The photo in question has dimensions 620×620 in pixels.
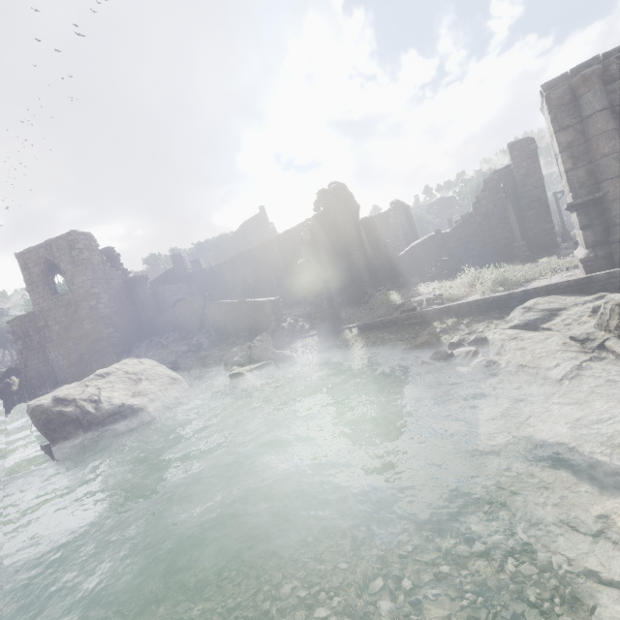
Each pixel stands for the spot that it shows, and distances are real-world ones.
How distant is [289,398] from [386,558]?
5345mm

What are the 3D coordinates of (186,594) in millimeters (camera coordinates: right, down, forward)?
(-2123, 4887, 5328)

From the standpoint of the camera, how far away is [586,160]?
30.6 ft

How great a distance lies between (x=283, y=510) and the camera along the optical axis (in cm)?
650

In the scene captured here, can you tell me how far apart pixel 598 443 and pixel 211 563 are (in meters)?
6.73

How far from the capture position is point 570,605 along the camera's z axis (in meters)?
3.45

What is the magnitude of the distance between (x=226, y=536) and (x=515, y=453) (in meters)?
5.85

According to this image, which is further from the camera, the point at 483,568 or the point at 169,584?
the point at 169,584

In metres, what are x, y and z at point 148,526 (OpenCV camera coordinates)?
(-3.92, 5.26, 7.53)

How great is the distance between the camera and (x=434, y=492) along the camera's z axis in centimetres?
560

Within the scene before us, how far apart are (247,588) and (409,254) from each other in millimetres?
21714

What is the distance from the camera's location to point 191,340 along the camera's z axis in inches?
855

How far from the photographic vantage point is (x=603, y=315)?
6.58 meters

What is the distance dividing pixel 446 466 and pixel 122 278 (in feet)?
98.4

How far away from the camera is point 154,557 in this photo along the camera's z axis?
6.42 metres

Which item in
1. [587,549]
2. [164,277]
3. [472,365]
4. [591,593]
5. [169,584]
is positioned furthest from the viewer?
[164,277]

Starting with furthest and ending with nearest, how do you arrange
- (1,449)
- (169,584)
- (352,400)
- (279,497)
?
1. (1,449)
2. (352,400)
3. (279,497)
4. (169,584)

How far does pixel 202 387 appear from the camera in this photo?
15375mm

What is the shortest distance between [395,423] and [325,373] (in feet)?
14.1

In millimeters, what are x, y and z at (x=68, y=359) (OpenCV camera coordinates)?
(-19992, 4127, 25641)

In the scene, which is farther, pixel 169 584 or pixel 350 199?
pixel 350 199

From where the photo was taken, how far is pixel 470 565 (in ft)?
13.7

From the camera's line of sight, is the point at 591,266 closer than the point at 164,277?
Yes
